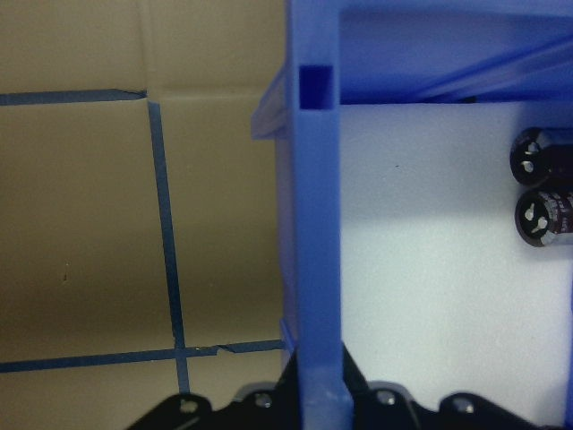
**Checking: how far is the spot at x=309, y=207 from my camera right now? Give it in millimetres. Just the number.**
109

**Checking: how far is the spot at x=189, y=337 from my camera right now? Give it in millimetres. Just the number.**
391

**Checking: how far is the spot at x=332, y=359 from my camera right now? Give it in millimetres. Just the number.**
115

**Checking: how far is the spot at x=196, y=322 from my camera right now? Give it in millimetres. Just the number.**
390

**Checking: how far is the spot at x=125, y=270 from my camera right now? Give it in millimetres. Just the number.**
379

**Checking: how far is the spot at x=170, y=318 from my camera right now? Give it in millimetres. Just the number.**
389

